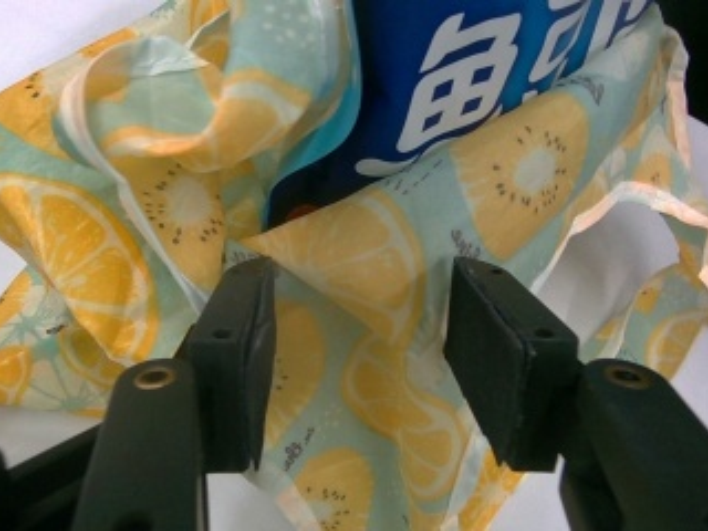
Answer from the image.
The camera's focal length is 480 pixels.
[INFO] depth reading for point 381,235 (mm): 100
[INFO] the pouch at 498,76 camera distance (mm): 112
[INFO] point 67,127 camera range (mm): 77
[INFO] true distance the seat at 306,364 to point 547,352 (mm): not in this picture
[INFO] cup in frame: 0
